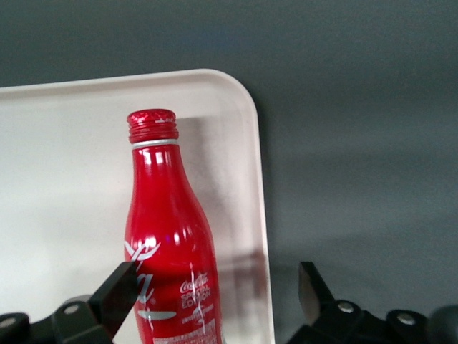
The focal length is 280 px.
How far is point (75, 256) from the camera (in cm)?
19.7
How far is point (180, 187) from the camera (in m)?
0.156
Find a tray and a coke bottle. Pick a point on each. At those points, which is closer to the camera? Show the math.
Tray: at (64, 144), depth ≈ 19.4 cm
Coke bottle: at (169, 236), depth ≈ 14.5 cm
Comparison: 14.5 < 19.4
Answer: coke bottle
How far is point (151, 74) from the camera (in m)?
0.187
